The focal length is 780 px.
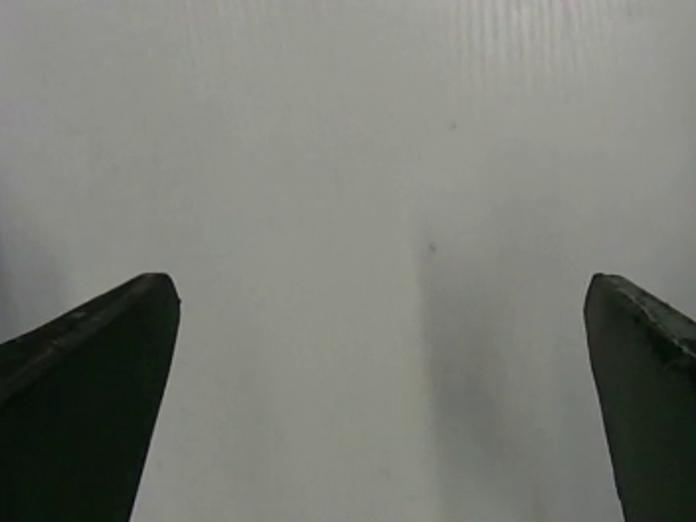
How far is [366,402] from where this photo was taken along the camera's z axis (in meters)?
0.302

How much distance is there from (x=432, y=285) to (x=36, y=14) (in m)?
0.191

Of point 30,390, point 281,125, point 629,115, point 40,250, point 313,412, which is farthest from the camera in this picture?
point 40,250

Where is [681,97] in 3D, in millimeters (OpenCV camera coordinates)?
(107, -52, 236)

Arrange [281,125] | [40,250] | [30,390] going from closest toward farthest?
1. [30,390]
2. [281,125]
3. [40,250]

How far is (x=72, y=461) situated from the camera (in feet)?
0.363

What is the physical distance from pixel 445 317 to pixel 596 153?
8.0 cm

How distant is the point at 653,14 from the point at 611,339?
14.6 cm

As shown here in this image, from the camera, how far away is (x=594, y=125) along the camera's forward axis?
0.811 ft

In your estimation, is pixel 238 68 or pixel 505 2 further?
pixel 238 68

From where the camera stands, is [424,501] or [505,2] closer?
[505,2]

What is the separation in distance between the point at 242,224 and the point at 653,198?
15.2 cm

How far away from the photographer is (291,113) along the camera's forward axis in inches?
11.11

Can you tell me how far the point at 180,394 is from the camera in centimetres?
33.1

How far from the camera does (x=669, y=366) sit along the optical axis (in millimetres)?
101

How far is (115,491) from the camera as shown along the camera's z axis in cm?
12.6

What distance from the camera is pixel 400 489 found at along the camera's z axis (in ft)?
1.005

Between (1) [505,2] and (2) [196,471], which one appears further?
(2) [196,471]

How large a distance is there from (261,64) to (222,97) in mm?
21

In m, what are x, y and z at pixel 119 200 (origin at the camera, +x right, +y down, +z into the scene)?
(-0.092, -0.025, 0.317)

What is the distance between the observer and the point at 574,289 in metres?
0.263

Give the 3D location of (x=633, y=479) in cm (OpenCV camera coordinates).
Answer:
(4.5, 3.5, 12.1)

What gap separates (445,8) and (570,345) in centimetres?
12.5
